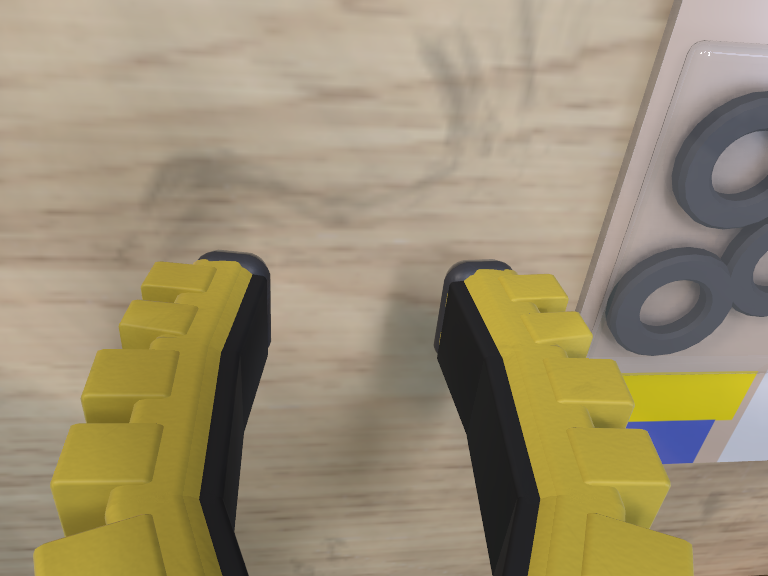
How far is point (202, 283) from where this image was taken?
0.380 feet

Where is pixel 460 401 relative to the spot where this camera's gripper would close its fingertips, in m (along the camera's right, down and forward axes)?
(0.017, 0.008, 0.002)

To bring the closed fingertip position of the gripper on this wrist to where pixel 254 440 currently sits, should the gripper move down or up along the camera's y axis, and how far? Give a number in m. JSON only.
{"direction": "down", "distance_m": 0.028}

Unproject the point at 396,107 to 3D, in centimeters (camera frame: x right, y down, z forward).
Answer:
(0.2, -3.5, 13.8)

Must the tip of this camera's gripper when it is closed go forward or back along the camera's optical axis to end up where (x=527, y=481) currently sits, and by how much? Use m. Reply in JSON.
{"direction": "back", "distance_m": 0.030}

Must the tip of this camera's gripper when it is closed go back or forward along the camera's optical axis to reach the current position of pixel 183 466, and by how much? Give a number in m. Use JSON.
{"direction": "back", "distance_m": 0.035}

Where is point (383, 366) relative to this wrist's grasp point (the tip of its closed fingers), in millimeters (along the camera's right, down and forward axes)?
(4, 8, 56)

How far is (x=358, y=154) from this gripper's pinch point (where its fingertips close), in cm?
4.4

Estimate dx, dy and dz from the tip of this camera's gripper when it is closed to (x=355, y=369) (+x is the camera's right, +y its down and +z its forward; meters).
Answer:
(-0.003, 0.008, 0.056)

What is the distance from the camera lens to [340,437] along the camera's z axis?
19.1cm

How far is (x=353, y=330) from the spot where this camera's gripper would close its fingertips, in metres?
0.048

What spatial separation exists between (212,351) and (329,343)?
0.068 metres

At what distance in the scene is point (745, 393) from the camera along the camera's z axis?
0.644 ft

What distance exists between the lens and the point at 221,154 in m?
0.140

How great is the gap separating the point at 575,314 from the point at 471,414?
0.024 meters

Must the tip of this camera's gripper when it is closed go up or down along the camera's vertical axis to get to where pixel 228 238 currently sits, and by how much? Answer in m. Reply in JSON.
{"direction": "up", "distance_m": 0.022}

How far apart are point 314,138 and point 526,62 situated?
43mm

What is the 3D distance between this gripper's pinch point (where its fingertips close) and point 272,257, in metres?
0.043

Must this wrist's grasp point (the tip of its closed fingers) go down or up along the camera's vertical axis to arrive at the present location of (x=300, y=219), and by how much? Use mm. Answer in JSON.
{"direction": "up", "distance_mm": 26}

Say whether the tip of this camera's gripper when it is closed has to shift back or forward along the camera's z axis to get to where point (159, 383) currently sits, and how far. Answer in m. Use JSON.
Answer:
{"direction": "back", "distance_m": 0.025}
